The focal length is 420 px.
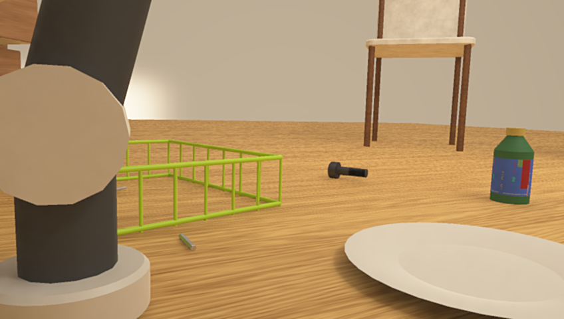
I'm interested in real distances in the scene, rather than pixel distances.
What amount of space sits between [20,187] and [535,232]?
0.58 metres

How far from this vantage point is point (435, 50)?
1879 mm

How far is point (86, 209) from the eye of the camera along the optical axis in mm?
277

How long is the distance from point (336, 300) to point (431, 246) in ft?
0.59

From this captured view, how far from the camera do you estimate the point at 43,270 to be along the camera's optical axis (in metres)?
0.27

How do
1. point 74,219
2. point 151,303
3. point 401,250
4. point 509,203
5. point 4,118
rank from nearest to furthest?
point 4,118 < point 74,219 < point 151,303 < point 401,250 < point 509,203

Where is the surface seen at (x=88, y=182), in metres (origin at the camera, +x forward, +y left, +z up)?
(0.259, 0.119, -0.014)

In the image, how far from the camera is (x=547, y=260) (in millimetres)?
426

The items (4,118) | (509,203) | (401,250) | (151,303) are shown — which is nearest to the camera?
(4,118)

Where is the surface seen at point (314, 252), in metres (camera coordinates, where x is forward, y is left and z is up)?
(0.450, -0.035, -0.099)

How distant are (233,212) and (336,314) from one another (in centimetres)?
30.4

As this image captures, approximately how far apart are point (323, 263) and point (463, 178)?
2.326ft

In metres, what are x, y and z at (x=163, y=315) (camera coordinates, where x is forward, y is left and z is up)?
(0.306, 0.086, -0.113)

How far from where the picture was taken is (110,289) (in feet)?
0.89

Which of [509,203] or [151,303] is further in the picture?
[509,203]

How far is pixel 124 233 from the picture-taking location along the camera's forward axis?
488mm

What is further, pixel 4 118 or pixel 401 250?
pixel 401 250

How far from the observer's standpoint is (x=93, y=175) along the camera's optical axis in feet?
0.85

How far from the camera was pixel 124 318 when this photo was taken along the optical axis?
0.28 meters

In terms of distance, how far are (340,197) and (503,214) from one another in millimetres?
256

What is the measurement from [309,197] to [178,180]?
29.2 centimetres

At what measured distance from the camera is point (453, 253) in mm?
448
